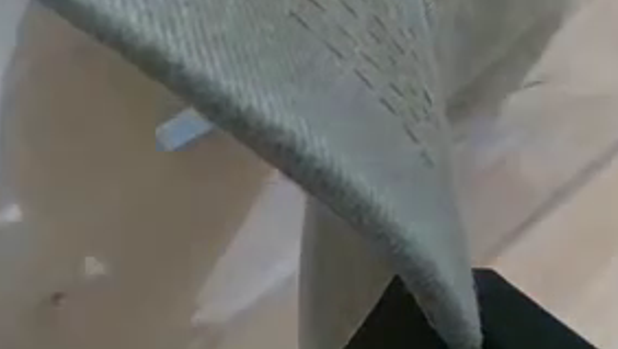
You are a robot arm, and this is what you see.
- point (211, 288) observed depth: 23.3 cm
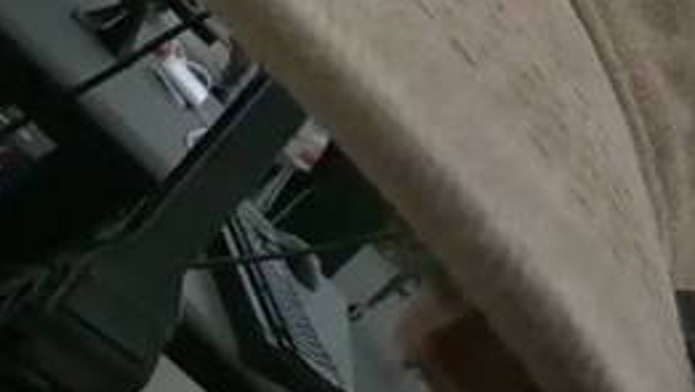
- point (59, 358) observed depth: 52.5 cm
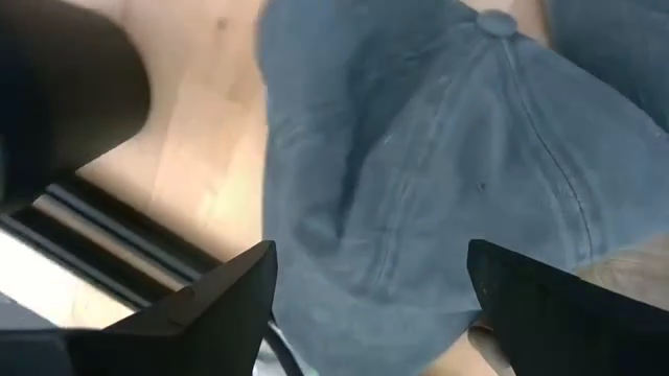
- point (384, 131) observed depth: 16.3 cm
